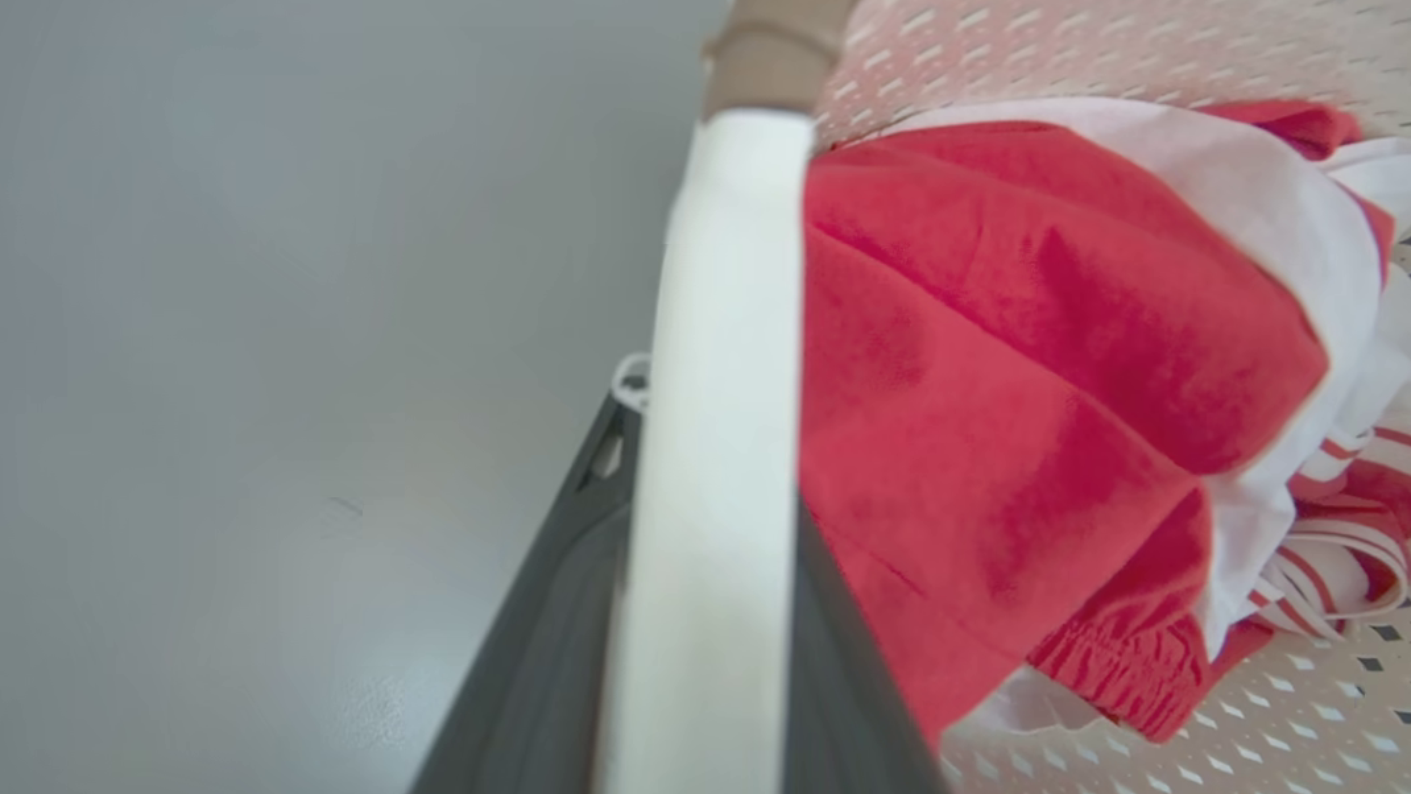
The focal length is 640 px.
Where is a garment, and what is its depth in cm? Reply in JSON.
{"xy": [1088, 336], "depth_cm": 12.7}
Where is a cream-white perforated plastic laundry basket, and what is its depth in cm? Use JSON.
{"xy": [1159, 3], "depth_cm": 12.1}
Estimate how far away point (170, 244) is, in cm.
16.7
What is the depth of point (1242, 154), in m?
0.14
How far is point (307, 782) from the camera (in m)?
0.19
